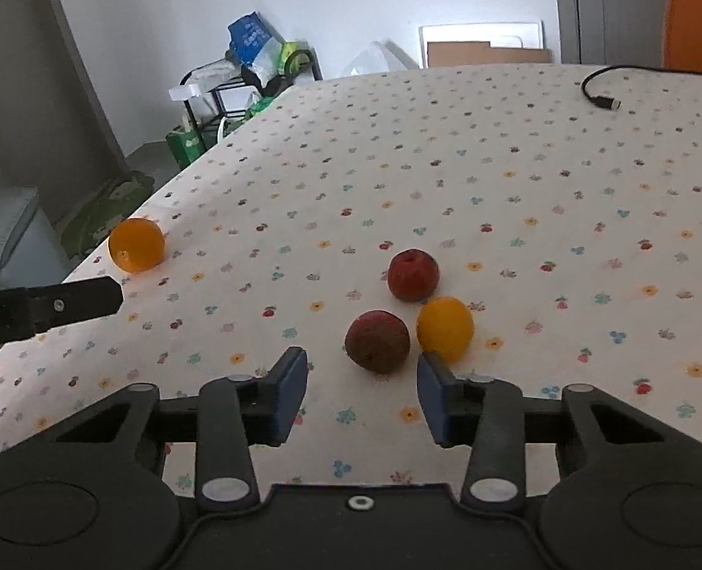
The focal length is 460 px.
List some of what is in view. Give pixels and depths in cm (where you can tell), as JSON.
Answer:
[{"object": "cable", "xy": [604, 104]}, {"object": "dark red fruit", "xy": [377, 341], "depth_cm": 18.2}, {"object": "yellow fruit", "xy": [444, 327], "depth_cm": 17.9}]

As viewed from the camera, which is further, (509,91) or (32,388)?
(509,91)

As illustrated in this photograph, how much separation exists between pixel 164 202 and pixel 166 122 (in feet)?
7.64

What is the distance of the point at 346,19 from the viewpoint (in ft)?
5.22

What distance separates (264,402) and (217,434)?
2.4cm

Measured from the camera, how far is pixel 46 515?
0.05m

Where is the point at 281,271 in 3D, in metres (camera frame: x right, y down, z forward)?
(-0.039, -0.007, 0.259)

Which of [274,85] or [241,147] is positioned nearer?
[241,147]

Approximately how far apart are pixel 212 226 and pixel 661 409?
0.29 m

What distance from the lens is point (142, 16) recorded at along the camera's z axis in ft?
6.21

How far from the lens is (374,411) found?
178 millimetres

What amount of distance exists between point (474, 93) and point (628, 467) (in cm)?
39.4

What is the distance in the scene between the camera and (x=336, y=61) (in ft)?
5.71

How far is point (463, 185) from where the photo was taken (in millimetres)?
280

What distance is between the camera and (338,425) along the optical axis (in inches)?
6.98

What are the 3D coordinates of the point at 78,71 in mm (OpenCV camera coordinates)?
(-1535, -1157, 2022)

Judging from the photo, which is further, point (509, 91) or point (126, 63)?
point (126, 63)

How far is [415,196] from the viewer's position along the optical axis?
283 mm
